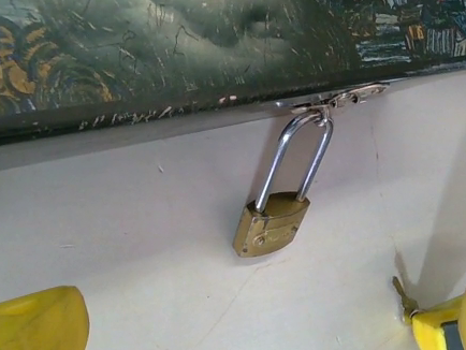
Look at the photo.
**Question:** Find the offset of the painted box @ (136, 0) from the fingertip point, expressed in the gripper frame.
**Answer:** 28 millimetres to the left, 61 millimetres up, 22 millimetres forward

**Question:** how far till the fingertips are even with the padlock @ (271, 225)
**Answer:** ~73 millimetres

